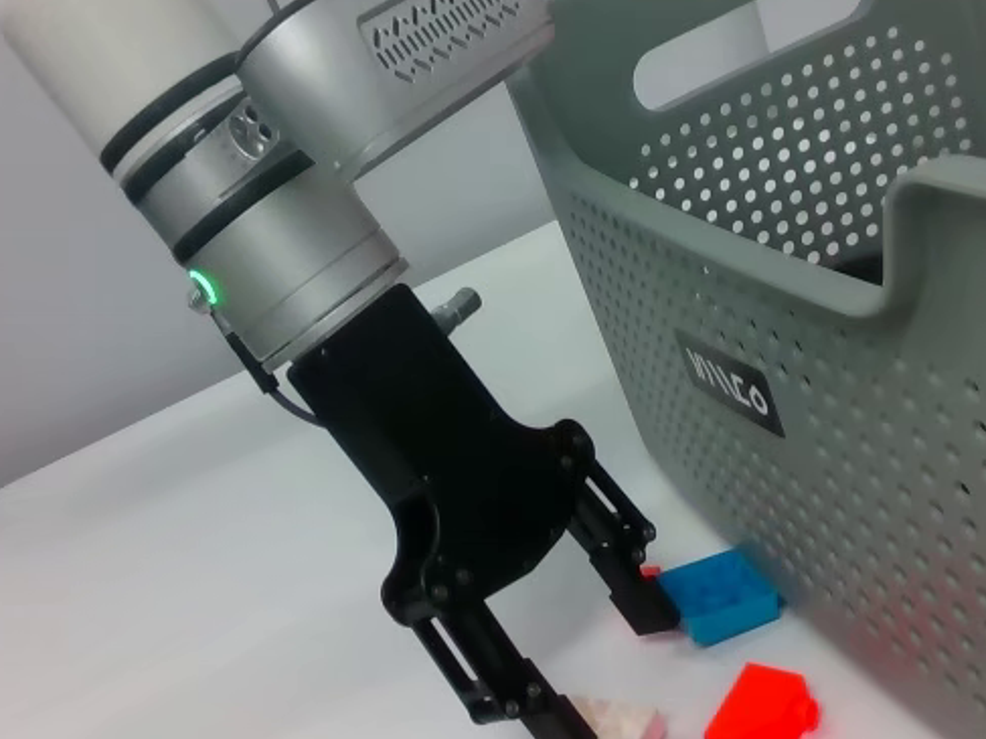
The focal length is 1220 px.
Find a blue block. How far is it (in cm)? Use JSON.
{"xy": [721, 594], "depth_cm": 40.2}
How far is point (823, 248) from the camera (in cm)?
54.2
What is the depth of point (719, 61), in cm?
81.9
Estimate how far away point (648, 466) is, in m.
0.503
